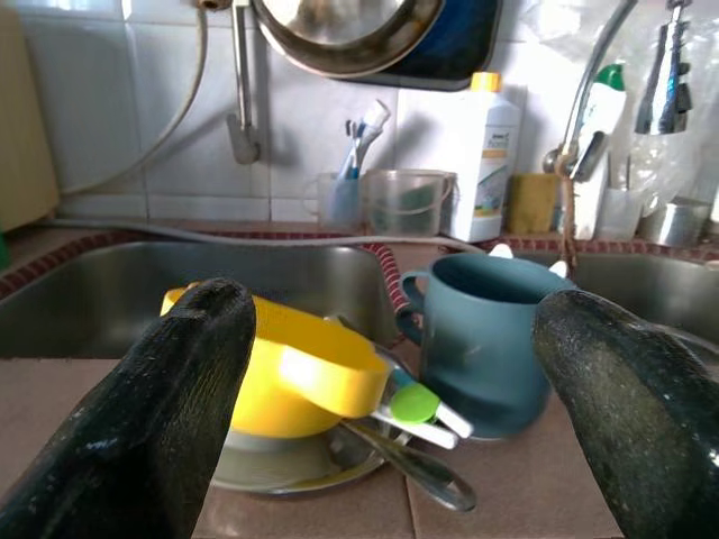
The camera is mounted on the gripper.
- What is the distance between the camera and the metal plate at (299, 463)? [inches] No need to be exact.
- roughly 8 inches
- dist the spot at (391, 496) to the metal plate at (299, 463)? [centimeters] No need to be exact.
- roughly 5 centimeters
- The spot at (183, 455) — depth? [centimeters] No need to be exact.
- roughly 7 centimeters
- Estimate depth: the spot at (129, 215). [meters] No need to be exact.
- roughly 0.69 meters
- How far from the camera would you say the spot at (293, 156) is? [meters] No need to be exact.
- roughly 0.68 meters
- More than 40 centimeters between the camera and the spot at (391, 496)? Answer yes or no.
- no
